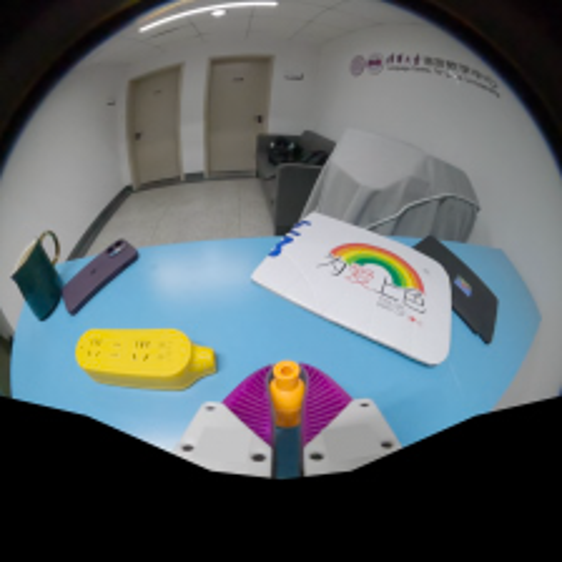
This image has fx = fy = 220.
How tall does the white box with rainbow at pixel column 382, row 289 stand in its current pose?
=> ~0.9 in
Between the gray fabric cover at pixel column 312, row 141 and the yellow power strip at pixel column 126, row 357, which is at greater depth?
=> The gray fabric cover
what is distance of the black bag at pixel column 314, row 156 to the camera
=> ~69.4 in
